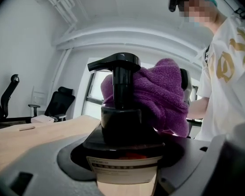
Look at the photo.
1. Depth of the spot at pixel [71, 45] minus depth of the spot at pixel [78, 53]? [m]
-0.25 m.
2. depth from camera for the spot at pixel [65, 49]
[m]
1.13 m.
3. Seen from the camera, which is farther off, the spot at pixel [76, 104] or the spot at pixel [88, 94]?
The spot at pixel [88, 94].
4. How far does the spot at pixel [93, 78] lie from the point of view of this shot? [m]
1.50 m.
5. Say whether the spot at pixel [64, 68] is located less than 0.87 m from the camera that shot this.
No.
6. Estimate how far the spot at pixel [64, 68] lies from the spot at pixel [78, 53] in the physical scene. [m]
0.52 m.
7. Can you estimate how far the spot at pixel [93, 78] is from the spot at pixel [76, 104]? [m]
0.72 m.
